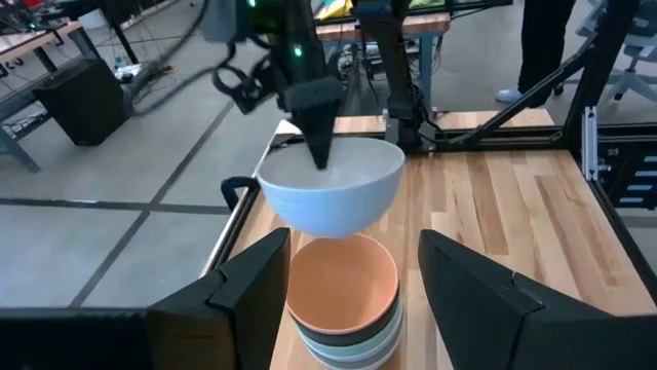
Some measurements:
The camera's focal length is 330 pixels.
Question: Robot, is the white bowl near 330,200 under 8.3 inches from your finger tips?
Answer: yes

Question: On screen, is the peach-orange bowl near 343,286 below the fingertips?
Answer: yes

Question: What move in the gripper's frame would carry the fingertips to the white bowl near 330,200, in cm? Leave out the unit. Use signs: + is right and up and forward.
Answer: (-1.1, -4.7, 15.4)

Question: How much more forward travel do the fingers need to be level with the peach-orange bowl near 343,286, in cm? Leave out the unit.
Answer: 27.3

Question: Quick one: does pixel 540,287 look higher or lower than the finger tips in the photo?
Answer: lower

